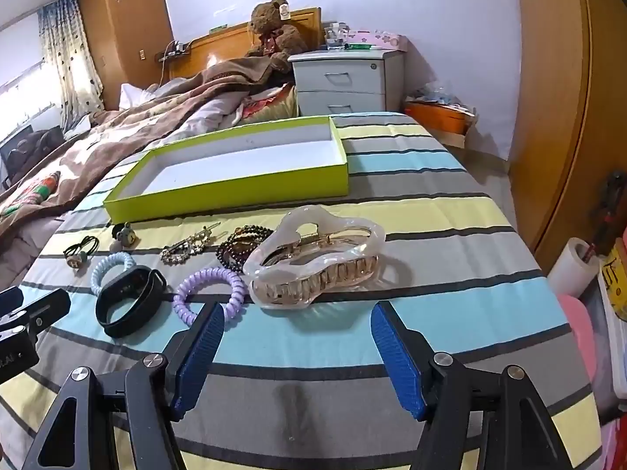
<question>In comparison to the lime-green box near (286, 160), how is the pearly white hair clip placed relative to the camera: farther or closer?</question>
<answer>Closer</answer>
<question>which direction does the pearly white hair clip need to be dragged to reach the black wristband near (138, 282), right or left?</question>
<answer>Left</answer>
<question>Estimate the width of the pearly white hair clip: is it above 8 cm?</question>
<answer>Nope</answer>
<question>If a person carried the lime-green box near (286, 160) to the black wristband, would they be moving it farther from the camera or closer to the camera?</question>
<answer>Closer</answer>
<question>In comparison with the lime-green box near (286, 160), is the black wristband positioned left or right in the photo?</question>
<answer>Left</answer>
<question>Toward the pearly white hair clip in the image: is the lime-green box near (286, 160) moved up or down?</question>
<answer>Down</answer>
